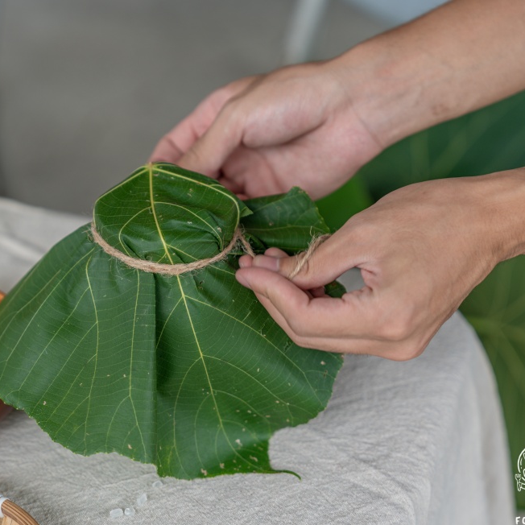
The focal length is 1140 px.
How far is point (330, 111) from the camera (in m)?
0.81
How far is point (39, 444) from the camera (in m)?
0.70
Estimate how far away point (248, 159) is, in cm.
84.6
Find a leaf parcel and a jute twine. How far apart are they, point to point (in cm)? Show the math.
Leaf parcel: at (162, 332), depth ≈ 65.6 cm
Jute twine: at (200, 262), depth ≈ 65.1 cm
Gap in the image plane ≈ 4.6 cm
Depth gap = 65.6 - 65.1 = 0.5 cm
Total distance = sqrt(gap in the image plane^2 + depth gap^2) = sqrt(4.6^2 + 0.5^2) = 4.6 cm
